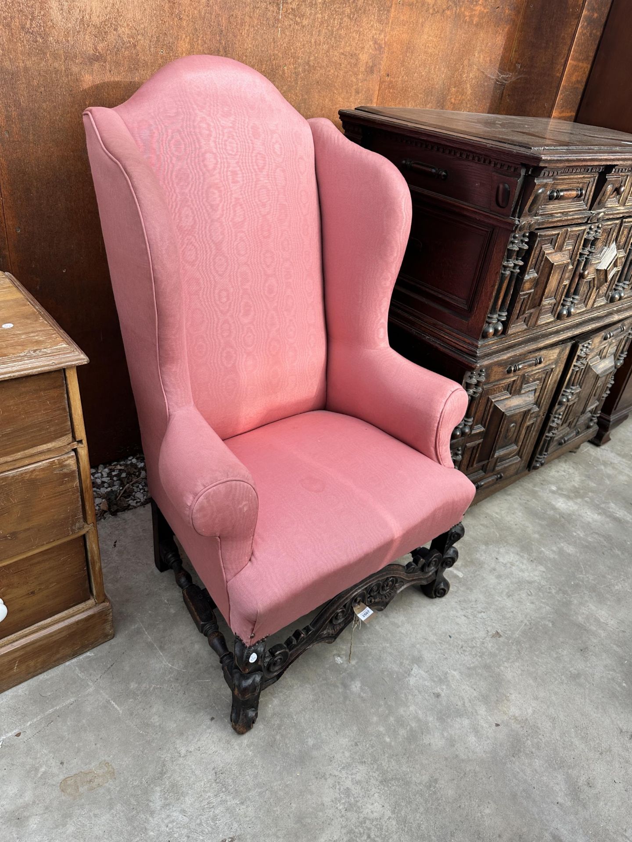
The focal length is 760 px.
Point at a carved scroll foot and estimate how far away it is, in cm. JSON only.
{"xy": [246, 684], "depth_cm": 163.9}
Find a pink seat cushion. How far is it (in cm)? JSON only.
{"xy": [332, 513], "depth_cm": 166.2}
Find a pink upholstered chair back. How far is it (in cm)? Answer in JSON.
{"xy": [213, 244], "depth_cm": 176.0}
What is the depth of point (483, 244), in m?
1.937
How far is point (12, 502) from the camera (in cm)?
153.1
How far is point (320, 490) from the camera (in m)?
1.715
